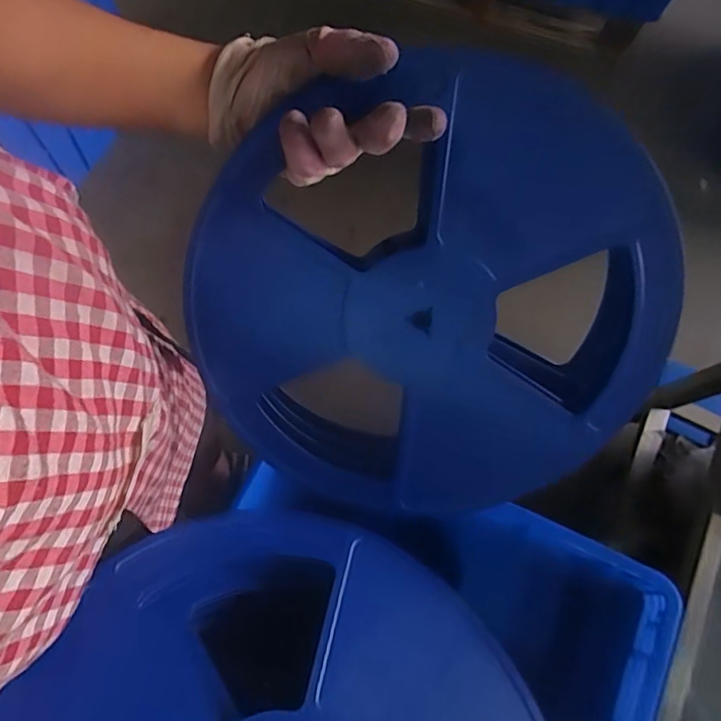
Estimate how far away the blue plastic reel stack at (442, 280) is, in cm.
38.4
